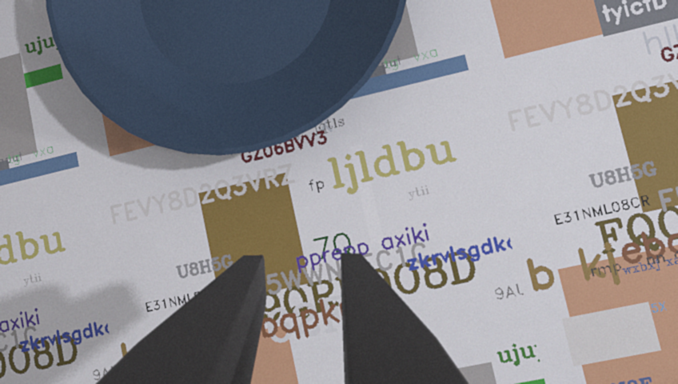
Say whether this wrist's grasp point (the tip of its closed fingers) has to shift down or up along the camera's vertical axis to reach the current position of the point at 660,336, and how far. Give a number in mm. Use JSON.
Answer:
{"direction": "down", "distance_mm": 38}

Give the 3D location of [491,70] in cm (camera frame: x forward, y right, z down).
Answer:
(25.2, 7.3, -5.8)

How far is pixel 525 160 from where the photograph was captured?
247 mm

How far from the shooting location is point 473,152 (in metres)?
0.250

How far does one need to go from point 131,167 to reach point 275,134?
0.085 meters

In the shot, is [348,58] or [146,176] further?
[146,176]

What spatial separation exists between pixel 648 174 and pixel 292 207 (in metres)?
0.167

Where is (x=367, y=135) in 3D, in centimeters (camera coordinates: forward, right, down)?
(25.7, 1.4, -2.8)

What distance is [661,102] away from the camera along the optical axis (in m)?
0.242

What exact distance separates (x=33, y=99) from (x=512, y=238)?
0.842ft

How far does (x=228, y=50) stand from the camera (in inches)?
10.37

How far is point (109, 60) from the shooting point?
0.259 meters

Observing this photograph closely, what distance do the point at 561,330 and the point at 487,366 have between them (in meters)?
0.038

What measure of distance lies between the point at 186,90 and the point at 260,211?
0.071m

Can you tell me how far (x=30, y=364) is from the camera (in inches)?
10.67

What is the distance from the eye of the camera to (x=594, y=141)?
0.244 m

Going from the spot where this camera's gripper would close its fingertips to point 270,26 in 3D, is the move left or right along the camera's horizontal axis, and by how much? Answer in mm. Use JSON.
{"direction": "left", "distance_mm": 23}

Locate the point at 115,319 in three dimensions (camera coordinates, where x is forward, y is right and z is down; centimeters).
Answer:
(26.7, -11.4, 6.5)

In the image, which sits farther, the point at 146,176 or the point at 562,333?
the point at 146,176

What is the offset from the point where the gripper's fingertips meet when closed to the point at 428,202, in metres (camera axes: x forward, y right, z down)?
(0.083, 0.054, -0.022)

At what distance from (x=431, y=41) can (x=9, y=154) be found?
0.228 m

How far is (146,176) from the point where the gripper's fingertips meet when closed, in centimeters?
13.8

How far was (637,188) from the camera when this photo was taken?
0.790ft

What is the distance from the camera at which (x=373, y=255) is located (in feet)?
0.831
